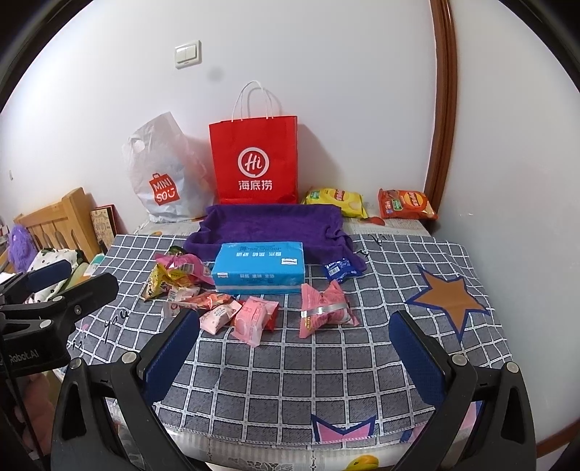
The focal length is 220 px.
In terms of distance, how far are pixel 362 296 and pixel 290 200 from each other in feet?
1.124

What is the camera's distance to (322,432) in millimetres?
195

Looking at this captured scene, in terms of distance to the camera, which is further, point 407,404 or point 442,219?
point 442,219

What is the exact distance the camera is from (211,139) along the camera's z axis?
514 mm

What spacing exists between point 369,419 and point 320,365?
103mm

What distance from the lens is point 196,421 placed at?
0.194 metres

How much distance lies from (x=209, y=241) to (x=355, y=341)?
1.250 feet

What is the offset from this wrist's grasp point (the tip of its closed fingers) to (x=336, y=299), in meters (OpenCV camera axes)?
(0.061, 0.041, 0.185)

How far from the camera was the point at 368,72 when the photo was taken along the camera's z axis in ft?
1.576

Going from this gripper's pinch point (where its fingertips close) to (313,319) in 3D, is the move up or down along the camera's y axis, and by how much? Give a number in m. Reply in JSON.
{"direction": "down", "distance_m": 0.066}

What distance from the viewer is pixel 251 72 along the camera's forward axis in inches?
19.28

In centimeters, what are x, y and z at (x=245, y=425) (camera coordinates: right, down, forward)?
(-5.8, 21.6, 20.0)

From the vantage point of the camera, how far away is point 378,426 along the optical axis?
0.632 feet

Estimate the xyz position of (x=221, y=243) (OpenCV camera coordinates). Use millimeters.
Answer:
(-173, -7, 509)

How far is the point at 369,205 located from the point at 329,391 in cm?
59.2

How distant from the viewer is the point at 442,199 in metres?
0.636

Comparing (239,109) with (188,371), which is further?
(239,109)

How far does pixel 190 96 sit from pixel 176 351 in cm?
72.2

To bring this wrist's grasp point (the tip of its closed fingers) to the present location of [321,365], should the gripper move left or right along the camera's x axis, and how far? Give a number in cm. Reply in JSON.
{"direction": "right", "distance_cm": 3.5}

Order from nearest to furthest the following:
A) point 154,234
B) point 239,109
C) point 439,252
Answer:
point 439,252 → point 154,234 → point 239,109

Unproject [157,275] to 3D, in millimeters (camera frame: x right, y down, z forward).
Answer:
(-248, 54, 348)

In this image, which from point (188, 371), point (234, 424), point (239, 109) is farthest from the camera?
point (239, 109)

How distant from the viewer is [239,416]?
21.0cm

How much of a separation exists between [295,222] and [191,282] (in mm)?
310

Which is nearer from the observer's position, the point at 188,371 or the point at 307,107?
the point at 188,371

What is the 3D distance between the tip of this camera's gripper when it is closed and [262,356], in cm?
19.2

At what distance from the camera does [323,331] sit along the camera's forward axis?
1.021ft
